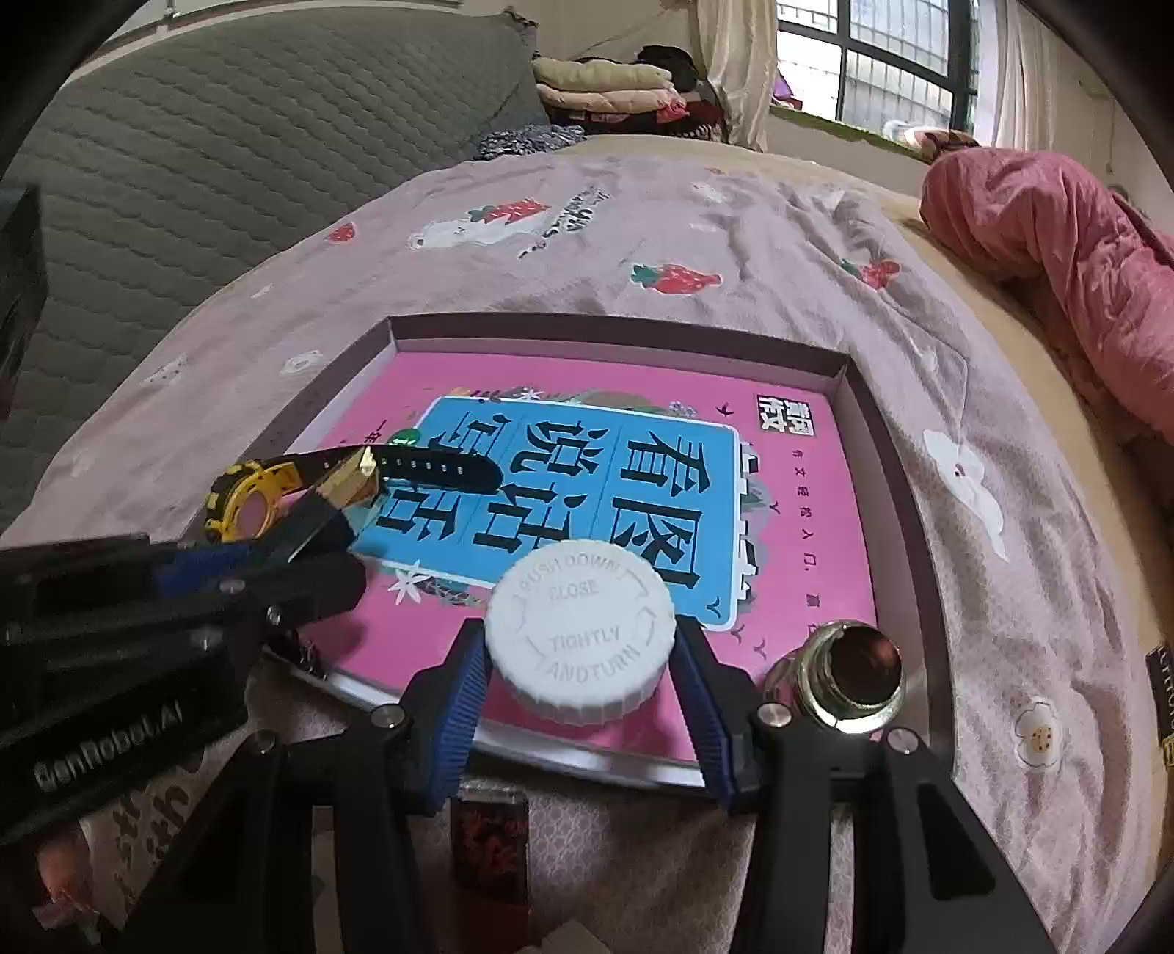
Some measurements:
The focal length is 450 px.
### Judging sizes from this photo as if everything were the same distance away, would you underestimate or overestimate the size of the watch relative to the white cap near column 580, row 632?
Underestimate

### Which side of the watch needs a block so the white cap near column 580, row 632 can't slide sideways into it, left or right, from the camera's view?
Right

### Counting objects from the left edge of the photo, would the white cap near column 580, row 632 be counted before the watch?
No

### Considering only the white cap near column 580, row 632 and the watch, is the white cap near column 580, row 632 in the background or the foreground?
The foreground

